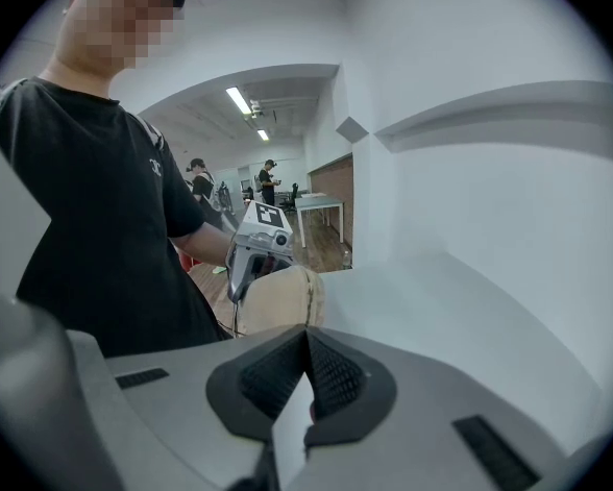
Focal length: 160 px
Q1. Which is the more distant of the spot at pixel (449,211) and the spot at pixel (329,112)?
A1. the spot at pixel (329,112)

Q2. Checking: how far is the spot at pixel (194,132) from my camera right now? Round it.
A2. 3.7 m

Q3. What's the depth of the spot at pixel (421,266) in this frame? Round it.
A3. 0.7 m

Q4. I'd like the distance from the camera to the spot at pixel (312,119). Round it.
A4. 3.4 m

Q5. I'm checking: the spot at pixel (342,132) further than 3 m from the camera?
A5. no

